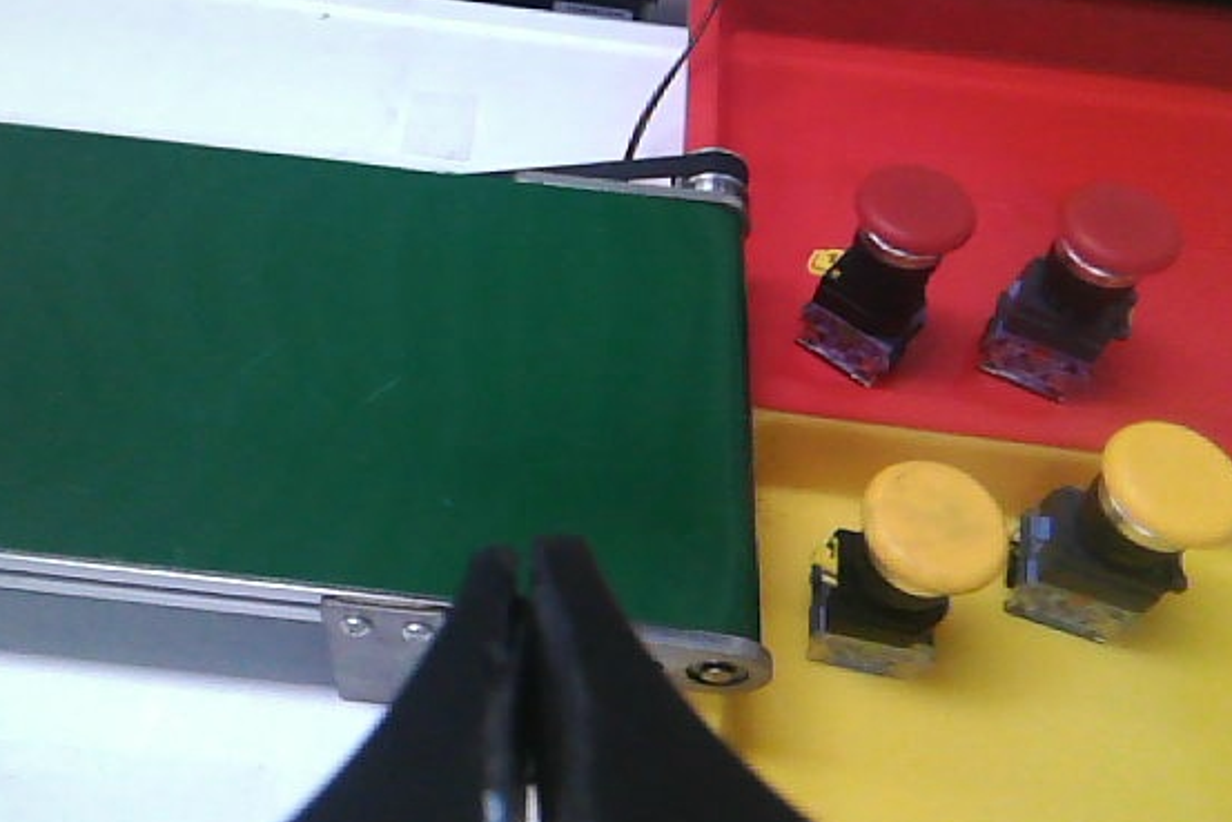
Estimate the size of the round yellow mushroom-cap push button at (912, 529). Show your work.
True size ≈ 3.6 cm
Edges: (863, 529), (1003, 529)
Size in pixels = 1003 - 863 = 140 px
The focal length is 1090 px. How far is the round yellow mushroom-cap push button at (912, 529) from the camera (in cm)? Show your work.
Depth = focal length * true size / size in pixels = 1090 * 3.6 / 140 = 28.0 cm
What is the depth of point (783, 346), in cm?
41.4
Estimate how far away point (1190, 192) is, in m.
0.481
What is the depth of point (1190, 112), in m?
0.515
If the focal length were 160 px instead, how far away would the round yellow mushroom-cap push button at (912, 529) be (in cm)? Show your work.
Depth = focal length * true size / size in pixels = 160 * 3.6 / 140 = 4.1 cm
